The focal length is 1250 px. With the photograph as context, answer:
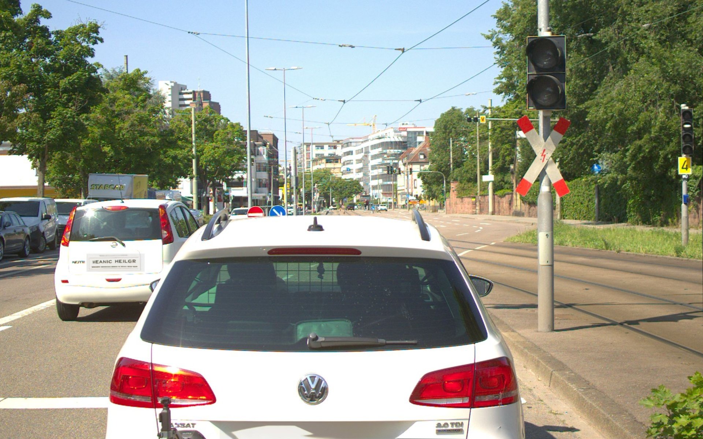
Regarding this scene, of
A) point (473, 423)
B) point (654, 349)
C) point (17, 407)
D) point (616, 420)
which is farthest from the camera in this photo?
point (654, 349)

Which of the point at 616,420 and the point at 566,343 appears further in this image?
the point at 566,343

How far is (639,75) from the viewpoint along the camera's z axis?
51.7 metres

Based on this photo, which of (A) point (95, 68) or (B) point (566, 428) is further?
(A) point (95, 68)

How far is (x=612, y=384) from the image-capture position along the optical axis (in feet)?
30.3

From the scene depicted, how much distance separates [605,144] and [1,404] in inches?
2036

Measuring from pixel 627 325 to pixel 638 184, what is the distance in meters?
44.7

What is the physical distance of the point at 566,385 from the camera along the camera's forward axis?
979 cm

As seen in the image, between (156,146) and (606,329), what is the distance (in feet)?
205

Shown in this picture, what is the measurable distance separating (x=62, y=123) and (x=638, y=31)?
25.1 meters

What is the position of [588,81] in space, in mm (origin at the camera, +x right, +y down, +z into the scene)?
(11049, -6145, 57798)

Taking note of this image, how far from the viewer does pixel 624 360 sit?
10.6 m

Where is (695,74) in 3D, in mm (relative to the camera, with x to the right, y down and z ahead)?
(13817, -5598, 50109)

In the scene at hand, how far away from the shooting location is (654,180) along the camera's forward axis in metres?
54.0

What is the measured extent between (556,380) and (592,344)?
1799mm

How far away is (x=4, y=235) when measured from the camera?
36106mm

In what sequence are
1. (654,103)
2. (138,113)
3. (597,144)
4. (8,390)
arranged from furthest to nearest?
(138,113) → (597,144) → (654,103) → (8,390)

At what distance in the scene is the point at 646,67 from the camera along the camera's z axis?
5370cm

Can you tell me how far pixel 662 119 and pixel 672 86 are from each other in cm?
139

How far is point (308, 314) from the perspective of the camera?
450 cm

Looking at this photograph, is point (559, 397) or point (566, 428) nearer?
point (566, 428)

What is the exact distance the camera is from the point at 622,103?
51426 millimetres

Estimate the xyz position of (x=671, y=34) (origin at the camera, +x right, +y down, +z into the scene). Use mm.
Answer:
(13353, -7448, 51987)
